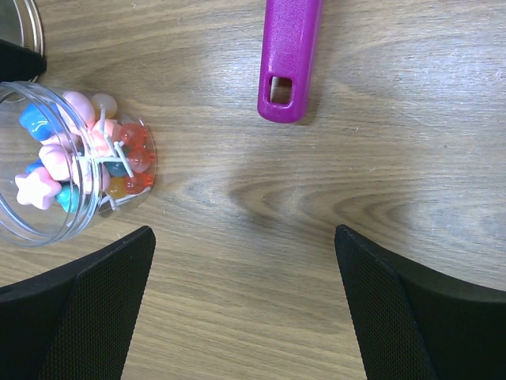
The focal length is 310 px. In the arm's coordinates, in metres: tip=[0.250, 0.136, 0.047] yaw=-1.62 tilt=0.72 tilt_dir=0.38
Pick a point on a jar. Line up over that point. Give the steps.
Jar: pixel (93, 181)
Where the gripper would land: (265, 212)
Gap right in the picture ≈ -0.075 m
Gap up in the picture ≈ 0.022 m
Picture right, in the arm's axes = (cos(yaw), sin(yaw)) = (cos(-1.62), sin(-1.62)) = (-0.049, -0.999)
Picture up, in the arm's axes = (-sin(yaw), cos(yaw)) = (0.999, -0.049)
Move = gap right · picture right + gap up · picture up = -0.075 · (-0.049, -0.999) + 0.022 · (0.999, -0.049) = (0.026, 0.074) m
Target = tip + move = (0.250, 0.136) + (0.026, 0.074) = (0.276, 0.210) m
Distance to move = √(0.026² + 0.074²) = 0.078 m
Lined up before the move (within 0.02 m)? 0.078 ≥ 0.02, so no
